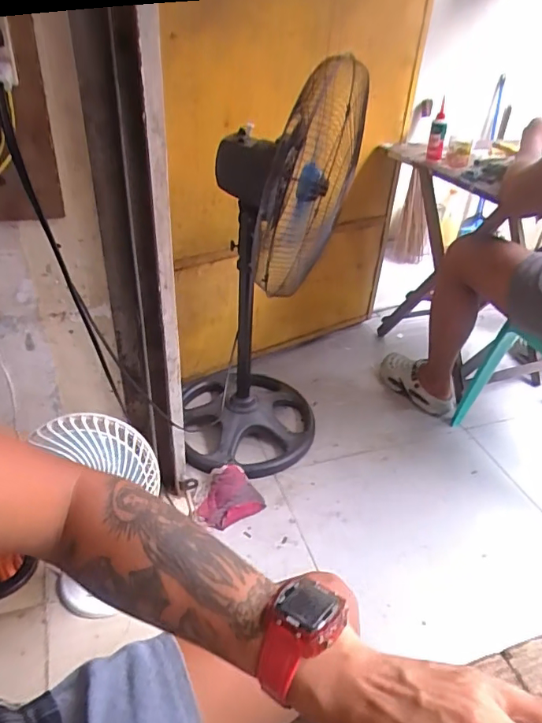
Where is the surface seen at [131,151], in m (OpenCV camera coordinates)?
(-0.207, -0.312, 0.758)

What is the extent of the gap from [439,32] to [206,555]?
5.632 ft

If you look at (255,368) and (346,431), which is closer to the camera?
(346,431)

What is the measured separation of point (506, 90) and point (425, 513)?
6.353 feet

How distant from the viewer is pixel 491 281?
126.5 centimetres

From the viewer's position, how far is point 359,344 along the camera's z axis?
6.343 ft

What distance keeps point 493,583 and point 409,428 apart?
49.8cm

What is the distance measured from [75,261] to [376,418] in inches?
41.76

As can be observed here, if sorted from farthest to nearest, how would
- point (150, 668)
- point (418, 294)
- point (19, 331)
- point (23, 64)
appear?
1. point (418, 294)
2. point (19, 331)
3. point (23, 64)
4. point (150, 668)

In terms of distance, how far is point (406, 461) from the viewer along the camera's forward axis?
1.435 m

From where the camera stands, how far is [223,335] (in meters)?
1.656

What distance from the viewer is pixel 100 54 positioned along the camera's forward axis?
67.8 cm

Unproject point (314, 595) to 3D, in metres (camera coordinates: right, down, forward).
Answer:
(0.027, 0.147, 0.320)

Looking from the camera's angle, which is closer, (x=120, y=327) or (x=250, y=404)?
(x=120, y=327)

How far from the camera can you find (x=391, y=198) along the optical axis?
1644 millimetres

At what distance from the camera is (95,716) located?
41.2 centimetres

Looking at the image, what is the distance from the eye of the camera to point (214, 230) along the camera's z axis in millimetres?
1404

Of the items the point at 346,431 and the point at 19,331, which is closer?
the point at 19,331

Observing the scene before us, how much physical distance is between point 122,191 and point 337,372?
113.0 centimetres

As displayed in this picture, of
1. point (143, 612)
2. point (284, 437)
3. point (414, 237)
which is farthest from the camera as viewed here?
point (414, 237)

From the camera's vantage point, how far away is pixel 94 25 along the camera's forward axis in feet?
2.156

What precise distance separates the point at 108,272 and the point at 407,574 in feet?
3.049

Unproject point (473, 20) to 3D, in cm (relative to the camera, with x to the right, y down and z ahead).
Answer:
(64.2, -108.3, 162.0)
